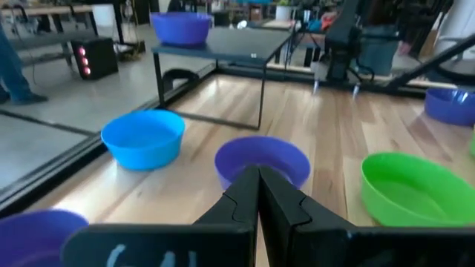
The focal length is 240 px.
Q: For a grab at the centre of this view, which way should the robot correct to get the small blue plastic bowl seen at (x=142, y=136), right or left?
A: left
Q: To drop the green bowl seen at (x=416, y=196) out of the shot soonest, which way should the camera pan, left or right?
A: left
